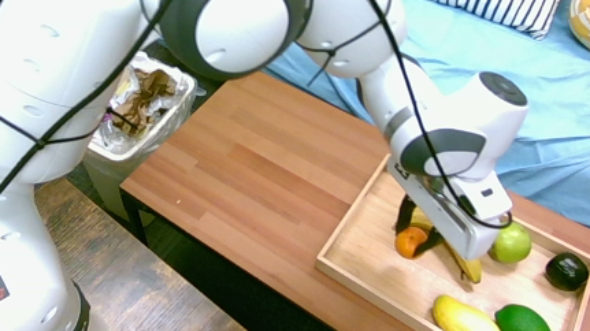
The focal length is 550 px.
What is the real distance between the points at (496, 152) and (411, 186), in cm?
18.5
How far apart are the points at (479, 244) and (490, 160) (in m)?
0.126
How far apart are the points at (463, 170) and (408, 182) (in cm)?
18.8
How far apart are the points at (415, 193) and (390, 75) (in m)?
0.392
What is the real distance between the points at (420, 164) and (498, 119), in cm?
11.3
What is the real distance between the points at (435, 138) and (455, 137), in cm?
2.4
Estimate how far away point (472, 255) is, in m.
0.798
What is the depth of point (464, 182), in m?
0.772
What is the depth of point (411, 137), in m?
0.704
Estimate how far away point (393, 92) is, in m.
0.750
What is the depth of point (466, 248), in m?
0.809
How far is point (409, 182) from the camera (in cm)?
89.3
